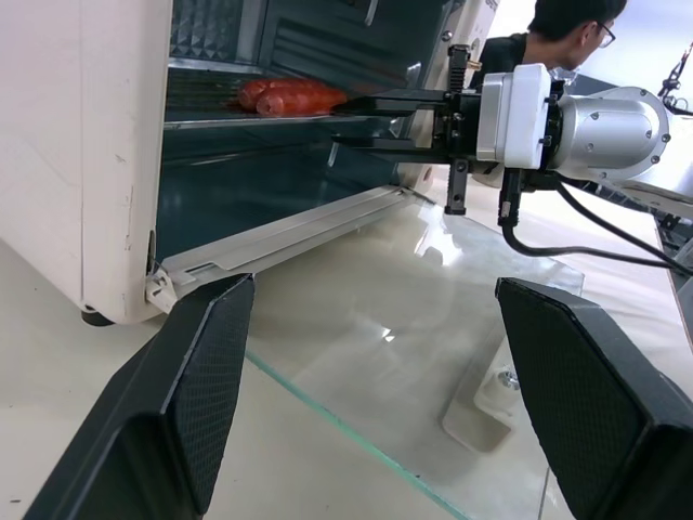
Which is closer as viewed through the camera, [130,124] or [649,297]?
[130,124]

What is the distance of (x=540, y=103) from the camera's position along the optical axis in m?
0.240

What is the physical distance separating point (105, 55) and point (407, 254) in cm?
25.8

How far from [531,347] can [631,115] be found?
0.236 metres

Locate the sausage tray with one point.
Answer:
(216,117)

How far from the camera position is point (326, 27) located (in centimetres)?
40.2

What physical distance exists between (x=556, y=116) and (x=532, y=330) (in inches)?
8.68

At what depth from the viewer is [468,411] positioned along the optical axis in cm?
21.6

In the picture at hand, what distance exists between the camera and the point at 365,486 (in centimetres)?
16.6

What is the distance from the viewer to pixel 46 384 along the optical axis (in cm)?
16.6

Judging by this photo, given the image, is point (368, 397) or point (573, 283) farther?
point (573, 283)

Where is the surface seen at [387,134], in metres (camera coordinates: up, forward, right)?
(0.116, 0.388, 0.037)

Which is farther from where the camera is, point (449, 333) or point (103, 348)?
point (449, 333)

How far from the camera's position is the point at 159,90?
13.2cm

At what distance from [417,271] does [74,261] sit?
0.226 meters

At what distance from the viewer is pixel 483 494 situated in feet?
0.586

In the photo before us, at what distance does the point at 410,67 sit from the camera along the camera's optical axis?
34.5cm

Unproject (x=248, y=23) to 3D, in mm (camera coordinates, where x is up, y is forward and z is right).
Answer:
(247, 436, -101)
